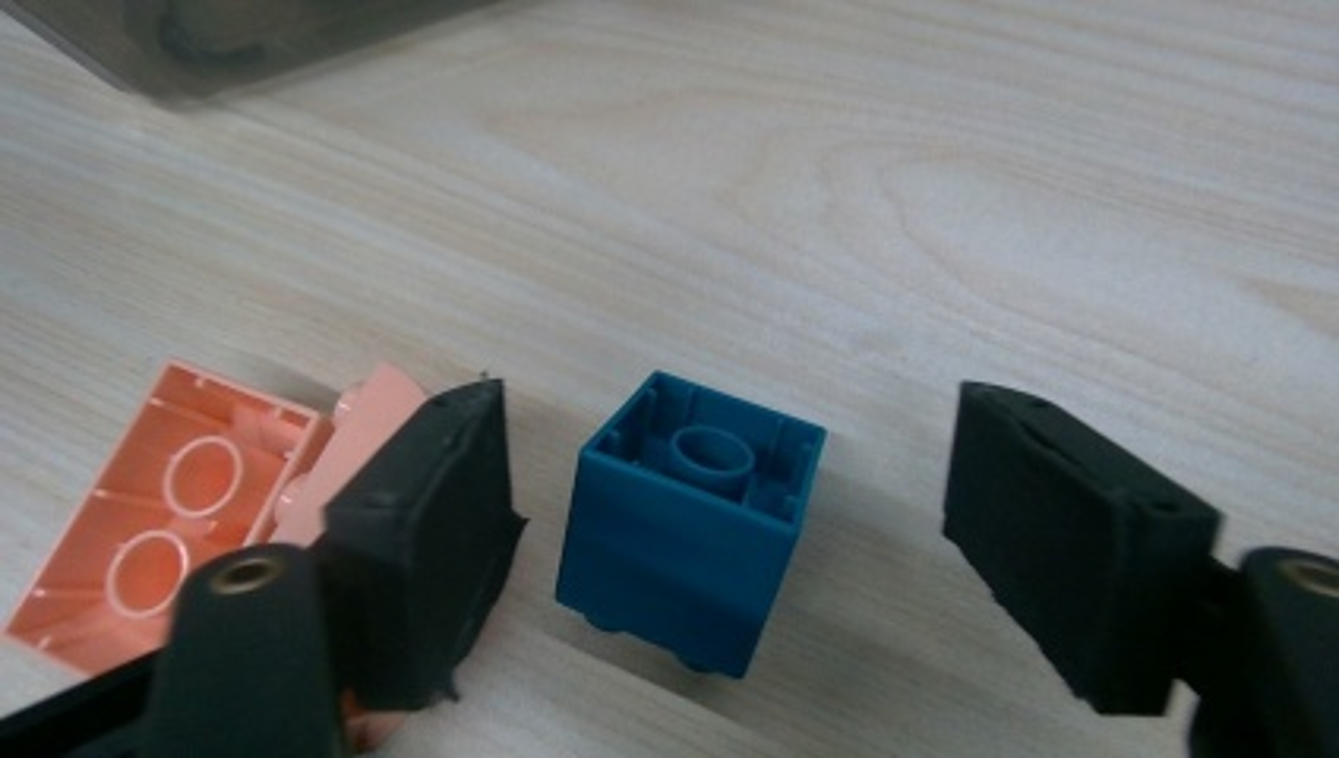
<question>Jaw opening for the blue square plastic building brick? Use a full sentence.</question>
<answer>A gripper closing on the blue square plastic building brick needs an opening of about 2.4 centimeters.</answer>
